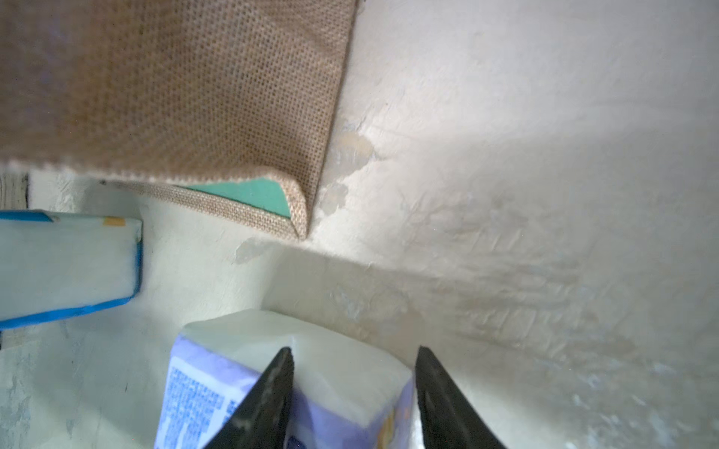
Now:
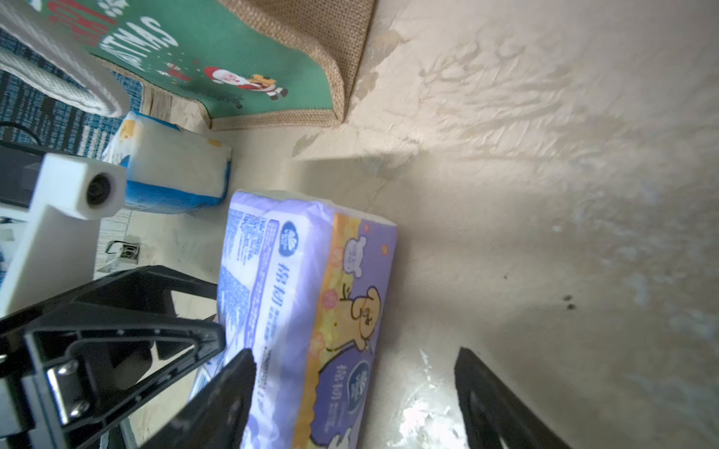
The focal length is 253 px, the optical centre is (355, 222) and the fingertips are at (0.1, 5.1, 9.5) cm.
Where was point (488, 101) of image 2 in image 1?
[488, 272]
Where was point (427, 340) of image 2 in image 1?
out of view
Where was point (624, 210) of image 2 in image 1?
[638, 443]
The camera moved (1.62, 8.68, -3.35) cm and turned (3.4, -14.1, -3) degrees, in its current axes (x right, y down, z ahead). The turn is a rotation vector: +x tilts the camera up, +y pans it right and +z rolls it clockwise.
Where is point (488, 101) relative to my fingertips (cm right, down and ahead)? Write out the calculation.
In image 1: (488, 272)
Lens distortion: small
Corrected for the turn = (488, 272) rotated by (-3.4, 14.1, 3) degrees = (581, 309)
Parallax in y = 309 - 101 = 208 px
Pixels from centre = 309 - 222 = 87 px
Depth = (focal length · move down - pixels from centre · move ahead) / parallax = (253 · 8.68 - 87 · (-3.35)) / 208 = (2196.04 - (-291.45)) / 208 = 2487.49 / 208 = 12.0 cm
Right of the camera ≈ 6.3 cm
Down from the camera ≈ -5.4 cm
Offset = (right, down, depth) - fingertips = (6.3, -5.4, 12.0) - (0.1, 5.1, 9.5) = (6.2, -10.5, 2.5) cm
Is that point where the fingertips would close? no
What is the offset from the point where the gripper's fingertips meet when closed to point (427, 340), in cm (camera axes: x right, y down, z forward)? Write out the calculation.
In image 1: out of view, so can't triangulate
Depth by eye ≈ 12.7 cm
Right of the camera ≈ 3.6 cm
Down from the camera ≈ 5.5 cm
Offset = (right, down, depth) - fingertips = (3.6, 5.5, 12.7) - (0.1, 5.1, 9.5) = (3.5, 0.4, 3.2) cm
Is that point where the fingertips would close? no
